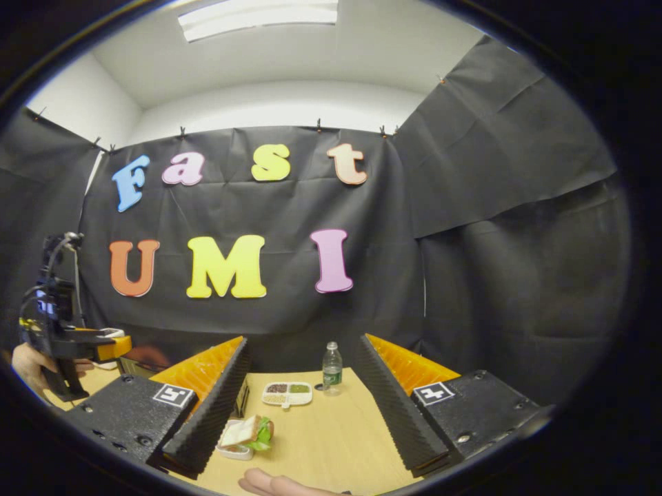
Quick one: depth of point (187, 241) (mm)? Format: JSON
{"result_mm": 918}

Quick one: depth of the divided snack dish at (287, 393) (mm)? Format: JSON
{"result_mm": 632}

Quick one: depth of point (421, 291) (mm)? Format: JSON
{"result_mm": 1096}

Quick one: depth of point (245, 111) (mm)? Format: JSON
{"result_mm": 1211}

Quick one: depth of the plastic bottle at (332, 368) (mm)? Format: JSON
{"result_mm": 647}

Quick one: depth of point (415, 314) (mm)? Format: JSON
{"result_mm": 1074}

